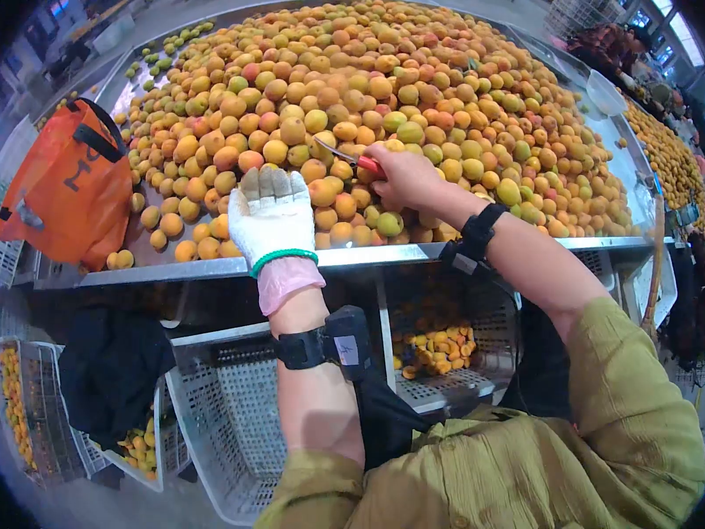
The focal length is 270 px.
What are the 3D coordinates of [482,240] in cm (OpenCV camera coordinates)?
(15.1, -2.8, 28.9)

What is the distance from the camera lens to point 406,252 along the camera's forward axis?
399 mm

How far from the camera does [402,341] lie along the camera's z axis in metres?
0.797

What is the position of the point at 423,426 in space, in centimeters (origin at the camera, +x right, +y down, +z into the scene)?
(11.4, 26.2, 36.9)

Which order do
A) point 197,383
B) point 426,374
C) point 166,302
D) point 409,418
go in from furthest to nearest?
point 426,374 → point 197,383 → point 166,302 → point 409,418

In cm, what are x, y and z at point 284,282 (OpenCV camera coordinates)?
(-6.3, 1.6, 24.7)

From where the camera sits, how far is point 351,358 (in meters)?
0.238

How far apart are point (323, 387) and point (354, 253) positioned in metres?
0.211

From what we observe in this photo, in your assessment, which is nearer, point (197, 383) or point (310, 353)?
point (310, 353)

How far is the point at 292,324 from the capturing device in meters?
0.248

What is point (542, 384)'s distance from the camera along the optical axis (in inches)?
14.66

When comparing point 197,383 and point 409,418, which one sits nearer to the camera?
point 409,418

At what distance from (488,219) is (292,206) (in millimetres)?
233

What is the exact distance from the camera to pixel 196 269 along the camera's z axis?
374mm

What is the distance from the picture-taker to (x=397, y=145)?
1.284 ft

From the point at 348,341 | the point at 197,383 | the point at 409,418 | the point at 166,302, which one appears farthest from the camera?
the point at 197,383

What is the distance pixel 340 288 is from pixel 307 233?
0.297 metres

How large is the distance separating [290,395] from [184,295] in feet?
1.462

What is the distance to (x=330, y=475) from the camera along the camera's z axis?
20.2 centimetres

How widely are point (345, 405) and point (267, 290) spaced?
144mm

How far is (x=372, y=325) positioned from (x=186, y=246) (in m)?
0.391

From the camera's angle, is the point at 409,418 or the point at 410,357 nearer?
the point at 409,418

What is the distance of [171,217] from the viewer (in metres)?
0.404
